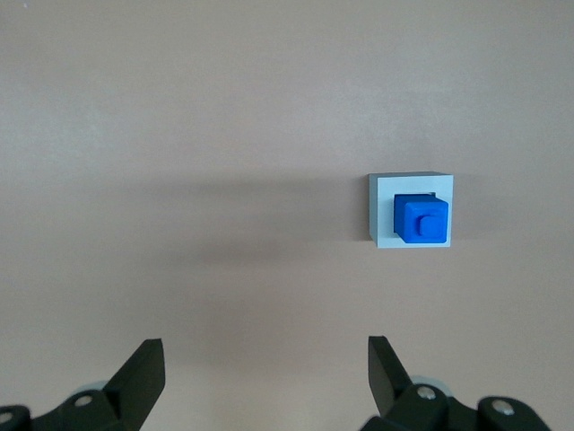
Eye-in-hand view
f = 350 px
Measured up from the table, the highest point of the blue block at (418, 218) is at 0.149 meters.
